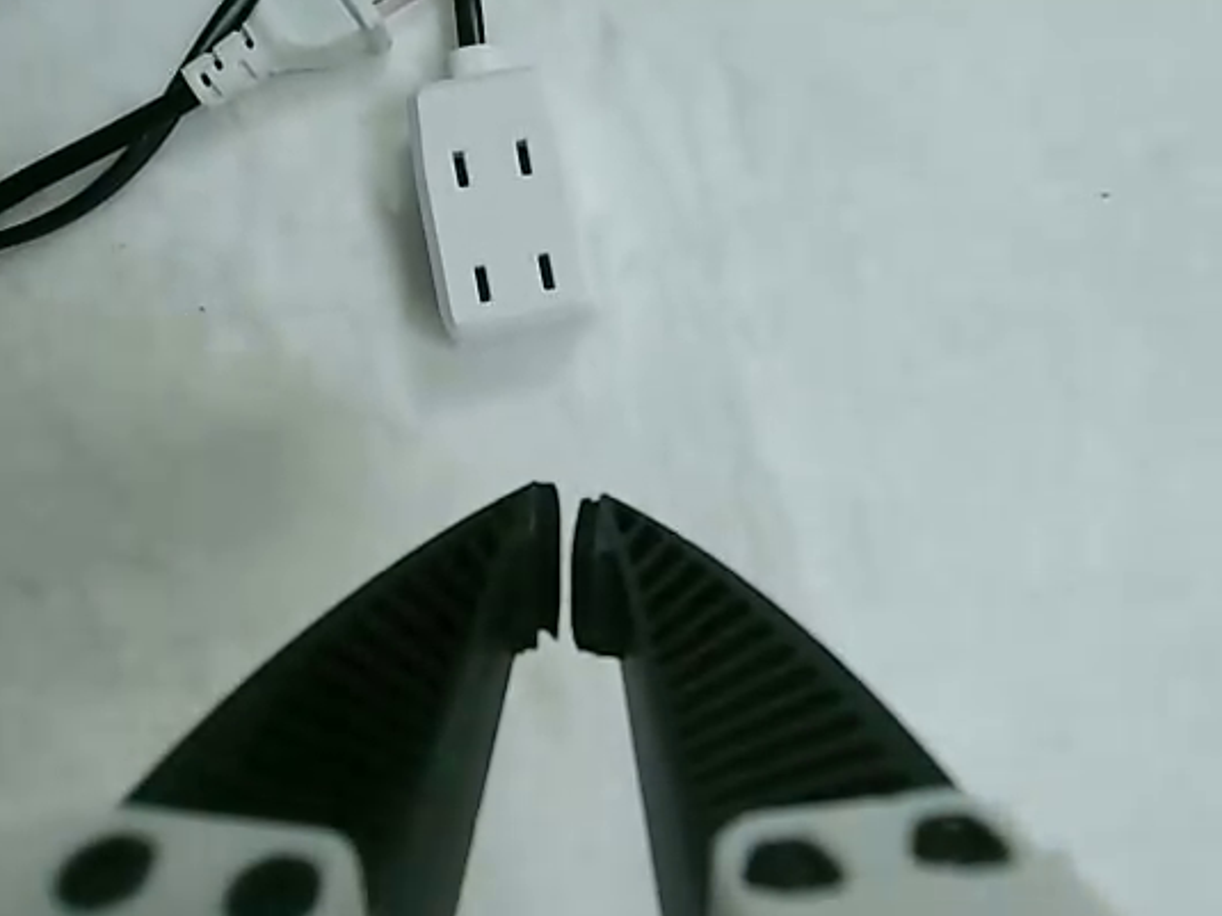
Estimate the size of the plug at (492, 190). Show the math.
Physical size ≈ 5.7 cm
Opposite edges: (466, 49), (518, 328)
Size in pixels = √((518 − 466)² + (328 − 49)²) = 284 px
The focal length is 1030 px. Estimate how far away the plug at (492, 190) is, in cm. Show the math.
Depth = focal length × physical size / size in pixels = 1030 × 5.7 / 284 = 20.7 cm
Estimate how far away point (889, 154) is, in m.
0.214
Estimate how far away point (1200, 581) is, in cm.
21.1
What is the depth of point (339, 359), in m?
0.209
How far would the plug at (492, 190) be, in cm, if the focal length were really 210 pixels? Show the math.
Depth = focal length × physical size / size in pixels = 210 × 5.7 / 284 = 4.2 cm
